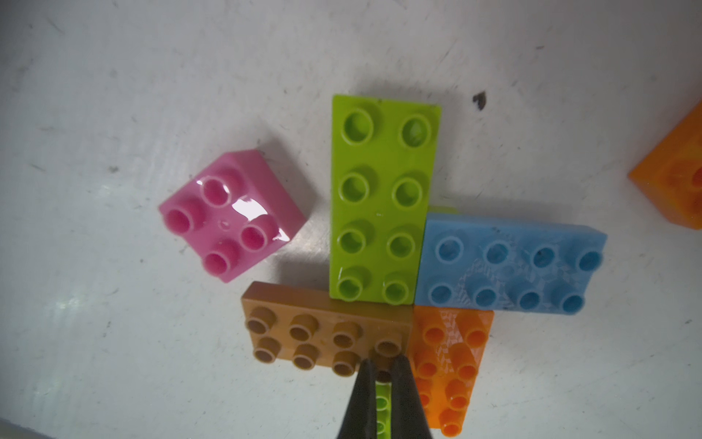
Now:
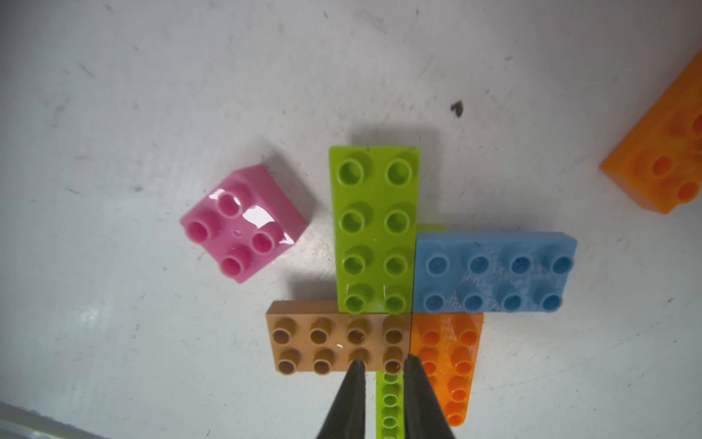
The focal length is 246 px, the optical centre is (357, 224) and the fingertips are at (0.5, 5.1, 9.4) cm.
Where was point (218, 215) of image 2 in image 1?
[203, 203]
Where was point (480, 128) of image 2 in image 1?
[503, 124]
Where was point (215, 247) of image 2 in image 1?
[199, 240]
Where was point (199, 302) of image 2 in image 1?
[180, 301]
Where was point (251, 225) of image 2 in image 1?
[241, 217]
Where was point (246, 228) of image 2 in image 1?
[235, 221]
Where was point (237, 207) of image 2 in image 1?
[226, 196]
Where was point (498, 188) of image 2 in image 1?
[518, 191]
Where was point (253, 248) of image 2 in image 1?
[243, 244]
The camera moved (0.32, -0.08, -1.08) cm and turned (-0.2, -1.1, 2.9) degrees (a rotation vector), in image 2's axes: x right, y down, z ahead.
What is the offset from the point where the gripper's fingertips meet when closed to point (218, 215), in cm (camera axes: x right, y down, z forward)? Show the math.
Match in image 1: (203, 203)
Lens distortion: small
Without the rotation = (203, 203) rotated by (0.2, 1.1, -2.9) degrees = (209, 210)
Parallax in x = 209 - 218 = -9 px, too small to triangulate
Estimated depth: about 8.9 cm
Right of the camera = (x - centre x) * depth / focal length = (218 - 357) * 8.9 / 246 = -5.0 cm
Down from the camera = (y - centre y) * depth / focal length = (215 - 224) * 8.9 / 246 = -0.3 cm
From the fingertips = (right, down, depth) - fingertips = (-5.0, -0.3, 8.9) - (0.5, 5.1, 9.4) = (-5.5, -5.4, -0.5) cm
Would the fingertips close on that exact spot? no
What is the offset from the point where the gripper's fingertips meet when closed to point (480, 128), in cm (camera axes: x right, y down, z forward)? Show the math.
Match in image 1: (503, 124)
Lens distortion: small
Without the rotation = (503, 124) rotated by (0.2, 1.1, -2.9) degrees = (504, 114)
Parallax in x = 504 - 480 = 24 px
Pixels from centre = 504 - 357 = 147 px
Depth = (focal length * move right - pixels from centre * move ahead) / parallax = (246 * 0.32 - 147 * (-1.08)) / 24 = (78.72 - (-158.76)) / 24 = 237.48 / 24 = 9.9 cm
Right of the camera: about 4.9 cm
Down from the camera: about -3.6 cm
From the fingertips = (right, down, depth) - fingertips = (4.9, -3.6, 9.9) - (0.5, 5.1, 9.4) = (4.4, -8.7, 0.5) cm
Would the fingertips close on that exact spot? no
